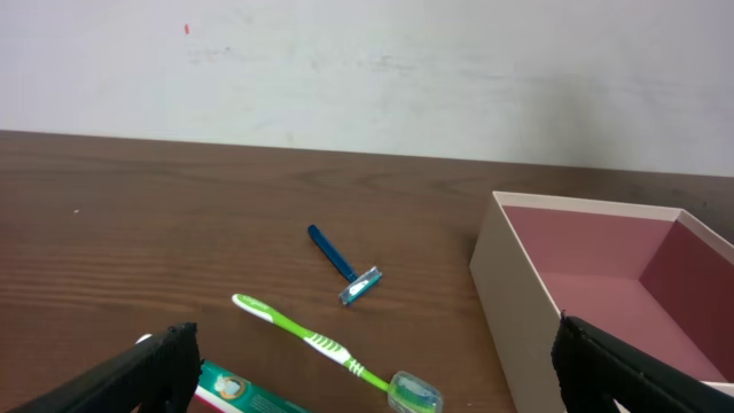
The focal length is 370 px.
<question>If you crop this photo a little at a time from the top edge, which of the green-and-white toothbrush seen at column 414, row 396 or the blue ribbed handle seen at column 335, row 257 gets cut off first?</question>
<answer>the blue ribbed handle</answer>
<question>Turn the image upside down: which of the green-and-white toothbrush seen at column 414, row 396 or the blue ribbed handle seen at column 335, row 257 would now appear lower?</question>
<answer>the blue ribbed handle</answer>
